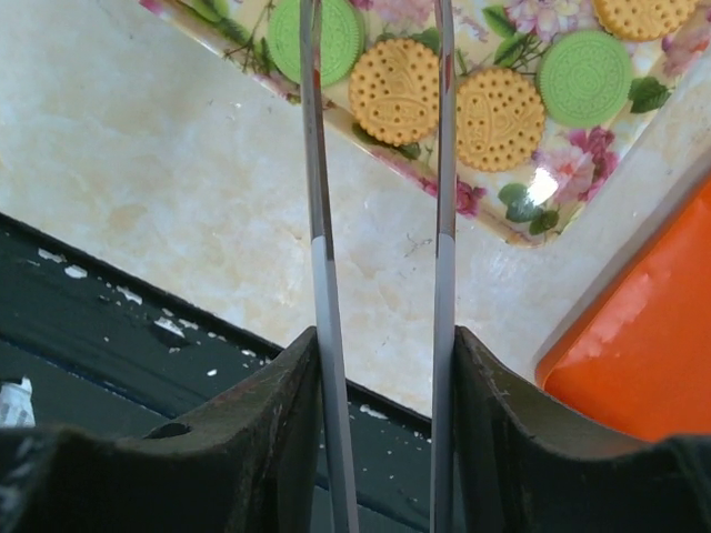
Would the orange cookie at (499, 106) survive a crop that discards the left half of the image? Yes
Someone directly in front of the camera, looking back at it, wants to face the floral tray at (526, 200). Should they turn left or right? Left
